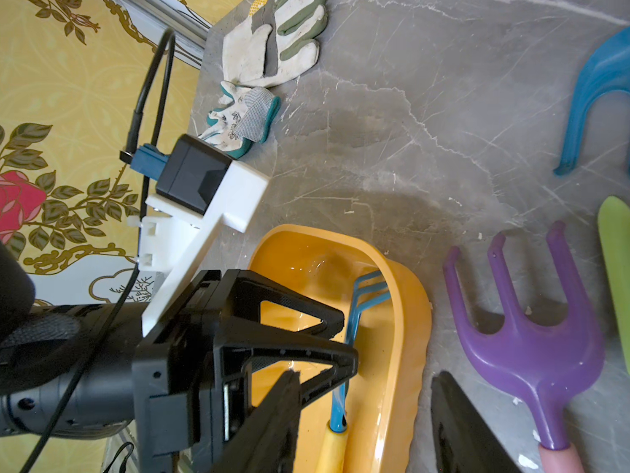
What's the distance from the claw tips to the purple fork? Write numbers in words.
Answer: eleven centimetres
